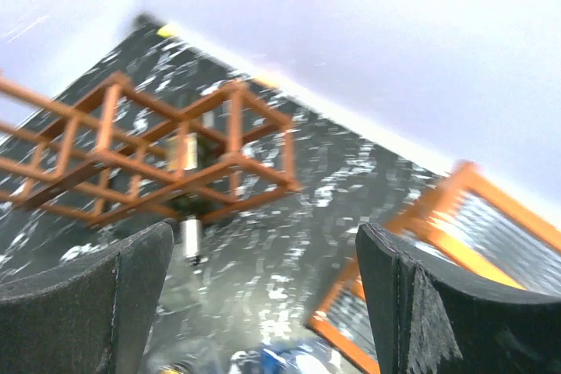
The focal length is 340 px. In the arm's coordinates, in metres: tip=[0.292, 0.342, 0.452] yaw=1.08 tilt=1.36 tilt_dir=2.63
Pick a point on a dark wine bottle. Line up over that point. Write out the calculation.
Dark wine bottle: pixel (190, 237)
Spot straight below the gripper: (250, 329)
Error right in the image ≈ -0.098 m
Error up in the image ≈ 0.127 m
Image right, in the arm's axes = (cos(yaw), sin(yaw)) = (cos(1.08), sin(1.08)) = (0.471, 0.882)
Image up, in the arm's axes = (-sin(yaw), cos(yaw)) = (-0.882, 0.471)
Move = error right × image right + error up × image up = -0.098 × (0.471, 0.882) + 0.127 × (-0.882, 0.471) = (-0.158, -0.027) m
Target = tip + move = (0.292, 0.342) + (-0.158, -0.027) = (0.134, 0.315) m
Length of the move = √((-0.158)² + (-0.027)²) = 0.160 m
Lined up already (within 0.02 m)? 0.160 ≥ 0.02, so no
